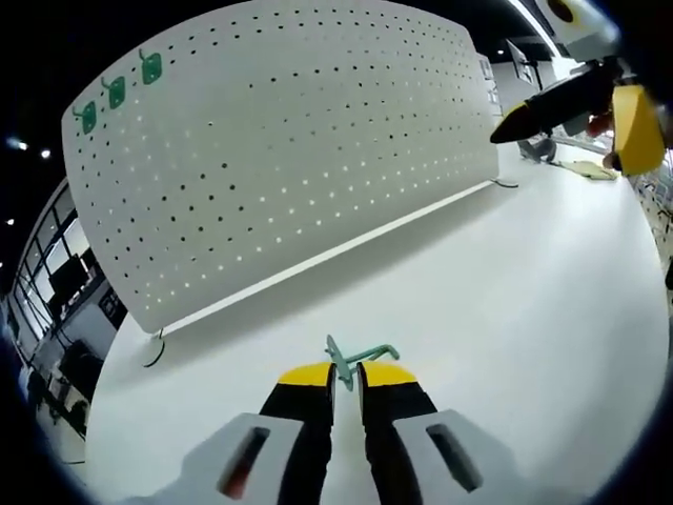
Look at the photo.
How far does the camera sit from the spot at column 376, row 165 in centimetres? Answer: 26.5cm
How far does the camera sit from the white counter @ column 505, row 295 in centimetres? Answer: 15.2cm
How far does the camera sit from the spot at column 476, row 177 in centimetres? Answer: 35.5cm
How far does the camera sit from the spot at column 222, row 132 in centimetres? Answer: 17.8cm
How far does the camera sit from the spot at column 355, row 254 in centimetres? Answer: 27.7cm
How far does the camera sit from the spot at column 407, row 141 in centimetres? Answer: 26.8cm
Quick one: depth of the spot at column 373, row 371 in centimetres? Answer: 8.8cm
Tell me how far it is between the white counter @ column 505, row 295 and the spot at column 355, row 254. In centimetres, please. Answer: 17.9cm
